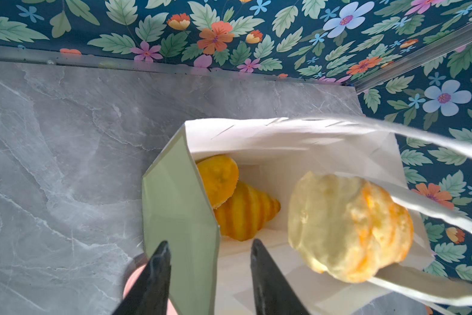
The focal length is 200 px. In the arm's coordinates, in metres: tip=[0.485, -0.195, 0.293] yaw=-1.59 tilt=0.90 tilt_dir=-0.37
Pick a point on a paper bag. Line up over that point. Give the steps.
Paper bag: at (212, 290)
Where the gripper would land: (208, 252)
Gap right in the image ≈ 0.005 m
Gap up in the image ≈ -0.017 m
Image right, in the arm's axes = (cos(yaw), sin(yaw)) = (cos(-1.59), sin(-1.59)) = (-0.019, -1.000)
Image up, in the arm's axes = (-sin(yaw), cos(yaw)) = (1.000, -0.019)
Move = gap right * image right + gap up * image up = 0.005 * (-0.019, -1.000) + (-0.017) * (1.000, -0.019) = (-0.017, -0.005) m
Target = tip + move = (0.485, -0.195) + (-0.017, -0.005) = (0.468, -0.200) m
Distance to move = sqrt((-0.017)^2 + (-0.005)^2) = 0.018 m
Lined up already (within 0.02 m)? 0.018 < 0.02, so yes
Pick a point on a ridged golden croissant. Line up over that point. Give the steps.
Ridged golden croissant: at (251, 207)
Where the gripper would land: (208, 252)
Gap right in the image ≈ 0.132 m
Gap up in the image ≈ 0.027 m
Image right, in the arm's axes = (cos(yaw), sin(yaw)) = (cos(-1.59), sin(-1.59)) = (-0.019, -1.000)
Image up, in the arm's axes = (-sin(yaw), cos(yaw)) = (1.000, -0.019)
Move = gap right * image right + gap up * image up = 0.132 * (-0.019, -1.000) + 0.027 * (1.000, -0.019) = (0.024, -0.133) m
Target = tip + move = (0.485, -0.195) + (0.024, -0.133) = (0.509, -0.328) m
Distance to move = sqrt(0.024^2 + (-0.133)^2) = 0.135 m
Lined up already (within 0.02 m)? 0.135 >= 0.02, so no
